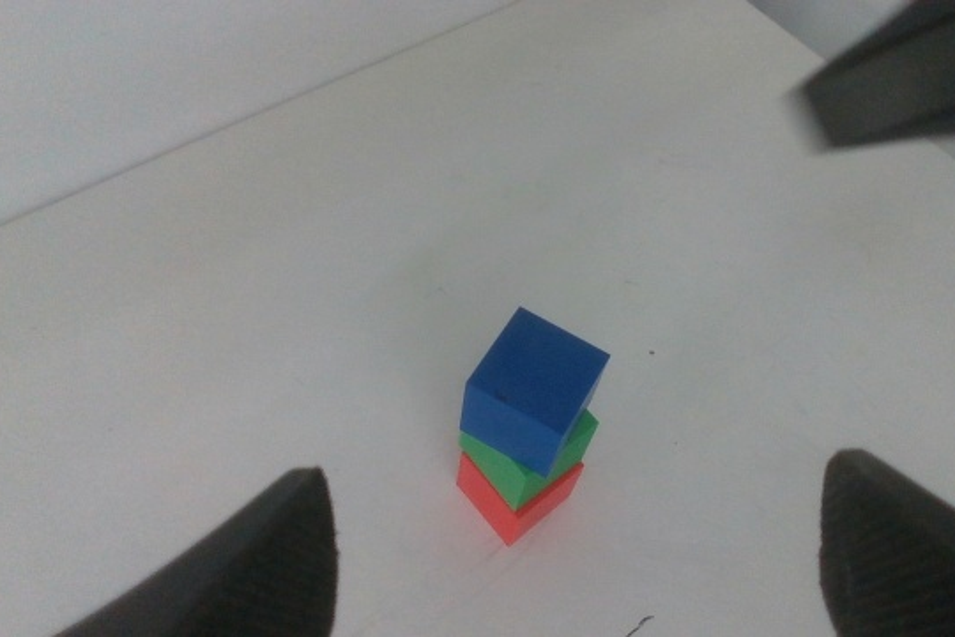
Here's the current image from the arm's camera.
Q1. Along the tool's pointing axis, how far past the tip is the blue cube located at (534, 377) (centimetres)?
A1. Roughly 23.5 centimetres

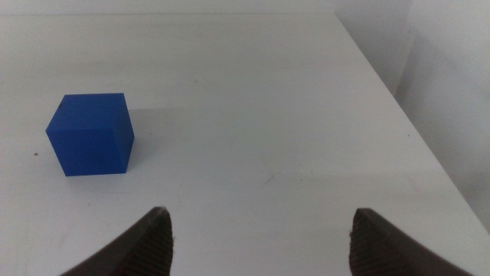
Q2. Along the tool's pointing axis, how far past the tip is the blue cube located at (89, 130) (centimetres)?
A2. Roughly 15.6 centimetres

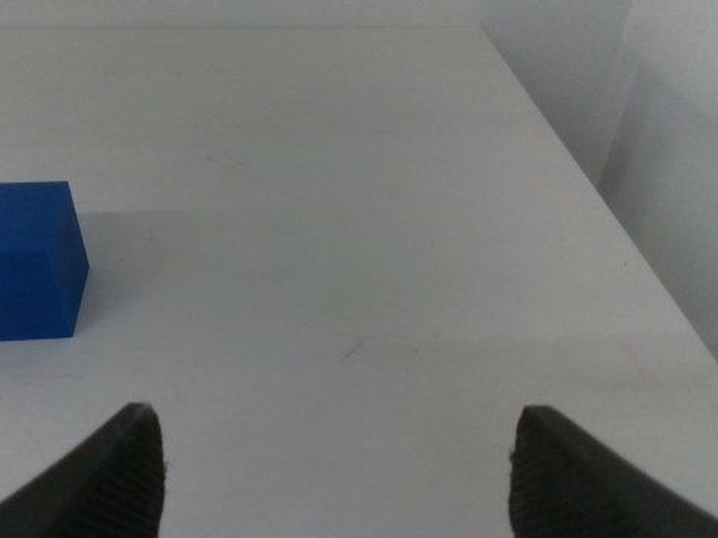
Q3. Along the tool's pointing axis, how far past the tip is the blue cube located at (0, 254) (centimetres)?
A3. Roughly 15.6 centimetres

